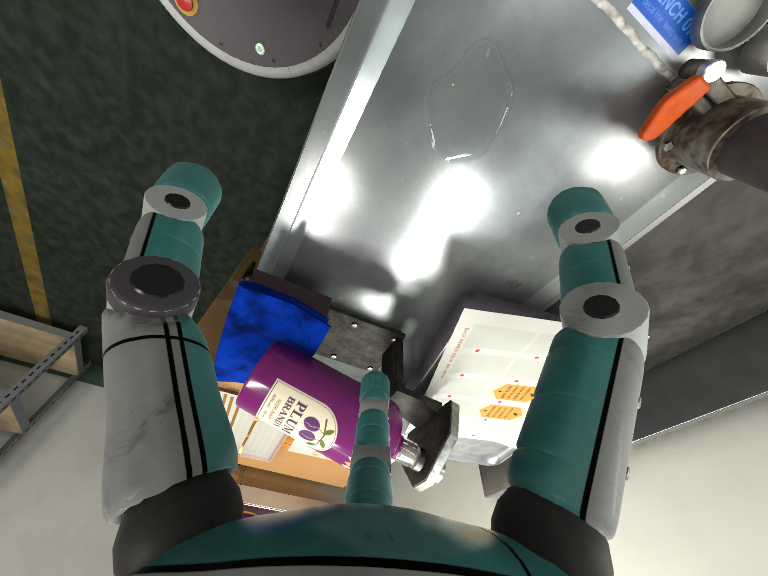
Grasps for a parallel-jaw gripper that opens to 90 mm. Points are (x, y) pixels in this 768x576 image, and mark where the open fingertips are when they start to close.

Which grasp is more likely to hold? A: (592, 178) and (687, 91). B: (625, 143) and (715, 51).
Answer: B

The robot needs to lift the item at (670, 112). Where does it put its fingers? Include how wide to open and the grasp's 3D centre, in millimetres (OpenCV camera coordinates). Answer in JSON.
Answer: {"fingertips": [[614, 144], [724, 45]], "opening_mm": 87, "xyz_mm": [240, -161, 255]}

